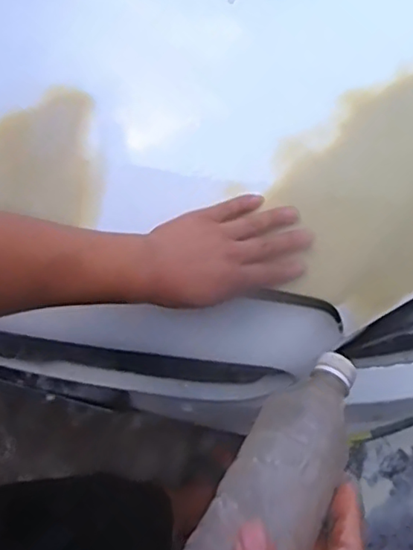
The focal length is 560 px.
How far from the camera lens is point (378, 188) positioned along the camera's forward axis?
0.556 metres

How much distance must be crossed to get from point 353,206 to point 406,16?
455mm

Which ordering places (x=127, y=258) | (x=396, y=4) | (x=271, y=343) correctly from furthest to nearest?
(x=396, y=4) → (x=271, y=343) → (x=127, y=258)

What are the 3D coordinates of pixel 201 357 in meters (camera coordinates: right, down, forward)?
(-0.004, 0.090, 0.680)

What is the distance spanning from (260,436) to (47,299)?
184 millimetres

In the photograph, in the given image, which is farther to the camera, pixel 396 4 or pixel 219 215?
pixel 396 4

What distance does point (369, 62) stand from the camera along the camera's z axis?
2.806 feet

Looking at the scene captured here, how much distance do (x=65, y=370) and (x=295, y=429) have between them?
0.598 metres

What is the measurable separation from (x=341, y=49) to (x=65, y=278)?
654mm

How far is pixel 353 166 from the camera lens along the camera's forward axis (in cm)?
55.3

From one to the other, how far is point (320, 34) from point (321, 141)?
0.390 m

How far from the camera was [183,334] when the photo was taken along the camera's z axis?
688 mm

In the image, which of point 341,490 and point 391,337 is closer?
point 341,490

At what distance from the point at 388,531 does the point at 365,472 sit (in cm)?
11.9

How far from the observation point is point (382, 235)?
564 mm

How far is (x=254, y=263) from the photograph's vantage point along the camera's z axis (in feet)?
1.710

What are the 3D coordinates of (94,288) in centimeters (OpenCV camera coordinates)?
(-8.5, 0.7, 44.7)

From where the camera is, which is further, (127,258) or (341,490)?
(127,258)

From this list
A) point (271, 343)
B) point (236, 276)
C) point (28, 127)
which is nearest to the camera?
point (236, 276)

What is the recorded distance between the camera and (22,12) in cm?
68.2

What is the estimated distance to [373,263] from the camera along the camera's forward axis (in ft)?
1.872

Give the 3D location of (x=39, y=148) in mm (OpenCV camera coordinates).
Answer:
(-177, -137, 591)

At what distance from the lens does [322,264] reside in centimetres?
56.3
